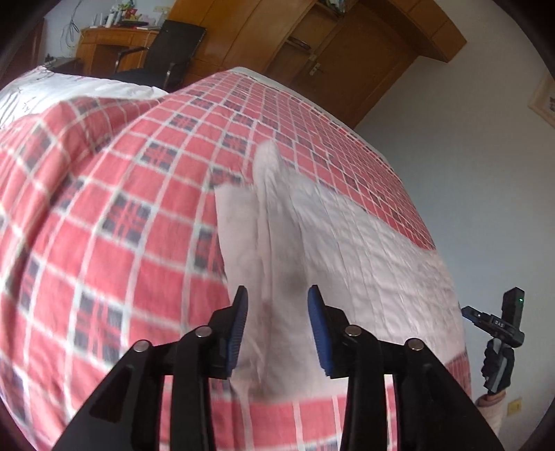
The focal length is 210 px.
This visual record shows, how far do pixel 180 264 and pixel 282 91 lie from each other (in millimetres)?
837

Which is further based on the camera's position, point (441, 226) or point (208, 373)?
point (441, 226)

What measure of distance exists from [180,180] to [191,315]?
0.501 feet

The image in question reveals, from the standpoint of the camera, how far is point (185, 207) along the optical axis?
209 mm

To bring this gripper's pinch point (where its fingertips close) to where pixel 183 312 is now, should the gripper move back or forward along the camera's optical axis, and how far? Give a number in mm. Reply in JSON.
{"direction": "forward", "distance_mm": 22}

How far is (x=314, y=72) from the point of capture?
1962 millimetres

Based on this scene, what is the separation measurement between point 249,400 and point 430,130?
6.853 feet

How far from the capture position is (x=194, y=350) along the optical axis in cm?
6.4

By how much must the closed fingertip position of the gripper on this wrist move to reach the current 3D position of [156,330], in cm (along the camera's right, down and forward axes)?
(-9.1, 3.7, 0.1)

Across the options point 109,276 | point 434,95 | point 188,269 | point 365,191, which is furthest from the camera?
point 434,95

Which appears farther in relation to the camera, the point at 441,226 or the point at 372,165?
the point at 441,226

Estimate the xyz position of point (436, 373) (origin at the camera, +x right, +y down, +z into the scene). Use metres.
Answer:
(0.055, 0.047, 0.046)

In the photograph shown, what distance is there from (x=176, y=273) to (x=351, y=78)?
2.86m

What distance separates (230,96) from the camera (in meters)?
0.45

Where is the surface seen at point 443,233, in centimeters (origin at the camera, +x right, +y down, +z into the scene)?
(109.5, -1.7, 109.6)

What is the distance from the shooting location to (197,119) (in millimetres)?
315

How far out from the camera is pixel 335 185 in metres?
0.43

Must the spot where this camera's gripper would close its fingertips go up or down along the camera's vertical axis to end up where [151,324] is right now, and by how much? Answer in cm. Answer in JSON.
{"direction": "down", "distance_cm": 3.2}

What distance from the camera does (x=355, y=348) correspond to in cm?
6.7

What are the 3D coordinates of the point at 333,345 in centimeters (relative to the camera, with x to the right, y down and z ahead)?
(2.2, 4.2, 7.3)

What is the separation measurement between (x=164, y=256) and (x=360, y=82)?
289.8 centimetres

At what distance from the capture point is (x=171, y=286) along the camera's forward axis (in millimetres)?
158

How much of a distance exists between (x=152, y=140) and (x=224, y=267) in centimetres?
20.3

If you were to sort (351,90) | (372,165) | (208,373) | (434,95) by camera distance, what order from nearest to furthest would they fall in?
(208,373) → (372,165) → (434,95) → (351,90)

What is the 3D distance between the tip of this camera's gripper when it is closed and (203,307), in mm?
74

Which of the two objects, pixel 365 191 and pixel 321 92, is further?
pixel 321 92

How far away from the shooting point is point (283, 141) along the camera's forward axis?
41.9cm
